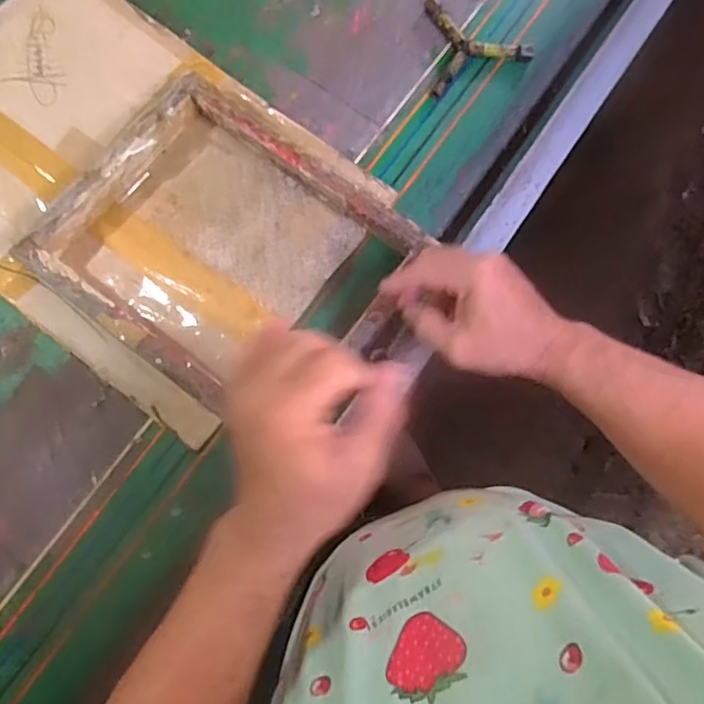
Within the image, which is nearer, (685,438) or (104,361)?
(685,438)

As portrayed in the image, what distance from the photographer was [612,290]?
1.765 m

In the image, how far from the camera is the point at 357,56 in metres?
0.683

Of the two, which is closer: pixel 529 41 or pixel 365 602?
pixel 365 602

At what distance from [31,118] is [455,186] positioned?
0.480 meters

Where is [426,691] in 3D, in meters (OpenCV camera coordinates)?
(0.035, 0.161, 0.295)

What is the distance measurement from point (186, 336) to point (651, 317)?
4.454ft

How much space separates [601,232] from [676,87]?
455 mm

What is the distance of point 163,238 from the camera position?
0.611 m

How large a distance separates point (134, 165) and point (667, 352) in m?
1.267

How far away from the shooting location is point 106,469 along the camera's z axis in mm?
561

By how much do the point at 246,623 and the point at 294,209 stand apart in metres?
0.417

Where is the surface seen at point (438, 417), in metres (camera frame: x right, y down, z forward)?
(0.212, 0.160, 1.486)

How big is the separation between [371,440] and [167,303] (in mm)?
319

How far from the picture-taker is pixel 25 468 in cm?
55.6

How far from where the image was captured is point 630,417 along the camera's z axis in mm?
427

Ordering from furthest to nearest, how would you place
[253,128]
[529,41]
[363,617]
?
[529,41], [253,128], [363,617]

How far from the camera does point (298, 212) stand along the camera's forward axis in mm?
625

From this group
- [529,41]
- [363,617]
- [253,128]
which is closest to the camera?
[363,617]

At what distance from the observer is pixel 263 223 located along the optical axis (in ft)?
1.998

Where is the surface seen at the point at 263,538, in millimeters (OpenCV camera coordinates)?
(-52, 109, 352)

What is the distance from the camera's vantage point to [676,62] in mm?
1688

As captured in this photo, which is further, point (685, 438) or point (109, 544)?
point (109, 544)
